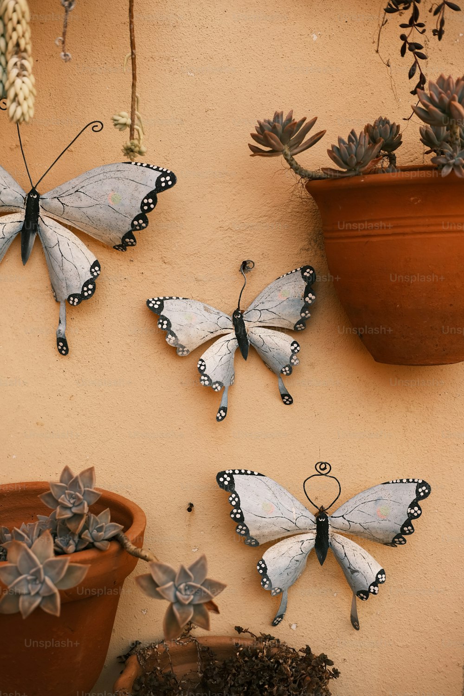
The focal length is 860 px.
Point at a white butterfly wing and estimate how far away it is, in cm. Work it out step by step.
Position in the image: (110, 201)
Opposite edges: (47, 214), (175, 182)
Size in pixels = sqrt((175 - 47)^2 + (214 - 182)^2) = 132 px
True size ≈ 16.1 cm
Depth = focal length * true size / size in pixels = 860 * 16.1 / 132 = 104.9 cm
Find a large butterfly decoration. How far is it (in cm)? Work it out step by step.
Position in the image: (320, 529)
Opposite edges: (237, 525), (412, 531)
Size in pixels = sqrt((412 - 237)^2 + (531 - 525)^2) = 175 px
True size ≈ 21.4 cm
Depth = focal length * true size / size in pixels = 860 * 21.4 / 175 = 105.2 cm
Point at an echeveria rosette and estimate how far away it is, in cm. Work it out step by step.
Position in the image: (182, 594)
Opposite edges: (150, 569), (209, 615)
Size in pixels = sqrt((209 - 150)^2 + (615 - 569)^2) = 75 px
True size ≈ 7.3 cm
Depth = focal length * true size / size in pixels = 860 * 7.3 / 75 = 83.7 cm
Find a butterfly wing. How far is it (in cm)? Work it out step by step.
Position in the image: (67, 270)
Opposite edges: (58, 222), (67, 352)
Size in pixels = sqrt((67 - 58)^2 + (352 - 222)^2) = 130 px
True size ≈ 16.1 cm
Depth = focal length * true size / size in pixels = 860 * 16.1 / 130 = 106.5 cm
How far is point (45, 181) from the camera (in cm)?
110.7
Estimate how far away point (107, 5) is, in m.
1.105
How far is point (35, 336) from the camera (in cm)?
110.7
